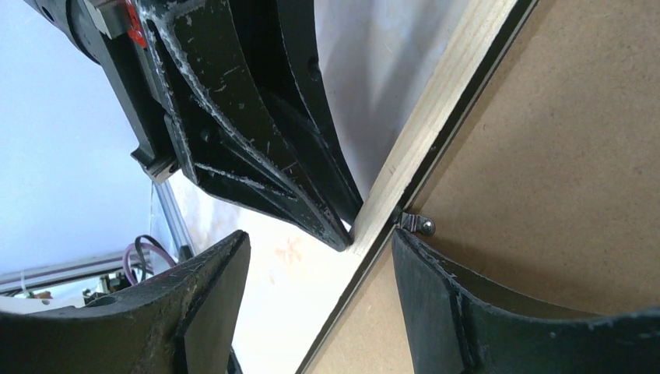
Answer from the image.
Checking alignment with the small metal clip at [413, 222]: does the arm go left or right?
Right.
